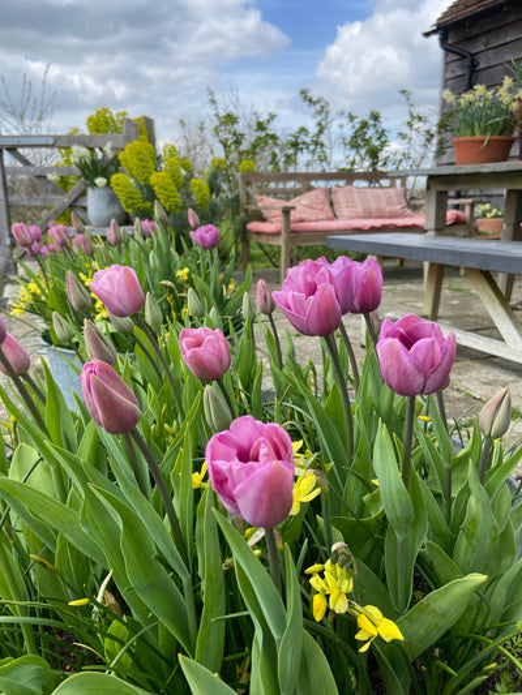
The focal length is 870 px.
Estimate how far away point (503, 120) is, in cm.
402.6
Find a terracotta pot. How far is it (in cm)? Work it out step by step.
Position in the image: (482, 149)
Edge pixels: (454, 151), (510, 146)
Size in the image = √((510 - 454)² + (151 - 146)²) = 56 px
Physical size ≈ 26.0 cm
Depth = focal length · physical size / size in the image = 870 · 26.0 / 56 = 403.9 cm
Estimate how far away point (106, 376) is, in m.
1.93
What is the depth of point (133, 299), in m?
2.22
